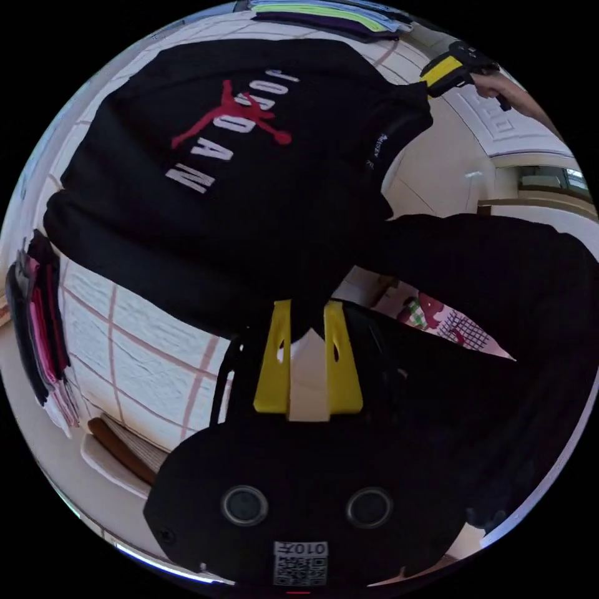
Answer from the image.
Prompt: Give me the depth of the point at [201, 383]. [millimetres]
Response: Around 229 mm.

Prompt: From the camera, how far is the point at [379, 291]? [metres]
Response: It's 0.847 m away.

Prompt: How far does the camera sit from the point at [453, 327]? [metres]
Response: 0.587 m.

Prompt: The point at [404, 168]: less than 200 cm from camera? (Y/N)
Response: Y

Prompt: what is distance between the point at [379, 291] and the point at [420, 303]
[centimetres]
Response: The distance is about 34.5 cm.

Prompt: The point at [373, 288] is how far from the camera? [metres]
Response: I'd estimate 0.876 m.

